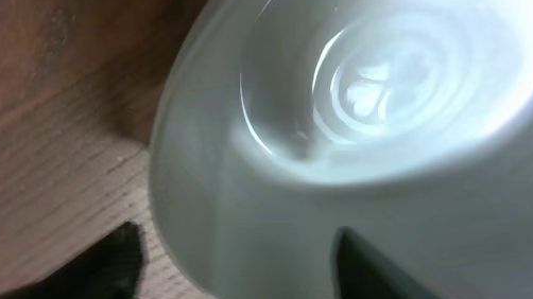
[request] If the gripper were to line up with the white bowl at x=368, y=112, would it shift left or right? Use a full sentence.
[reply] Compared with the jaws, the white bowl at x=368, y=112 is off to the right.
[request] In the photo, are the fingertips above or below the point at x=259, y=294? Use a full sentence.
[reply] In the photo, the fingertips are above the point at x=259, y=294.
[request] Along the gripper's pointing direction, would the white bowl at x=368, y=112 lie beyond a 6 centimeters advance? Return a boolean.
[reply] False
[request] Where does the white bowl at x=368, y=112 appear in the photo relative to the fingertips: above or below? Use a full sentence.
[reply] In the photo, the white bowl at x=368, y=112 is above the fingertips.
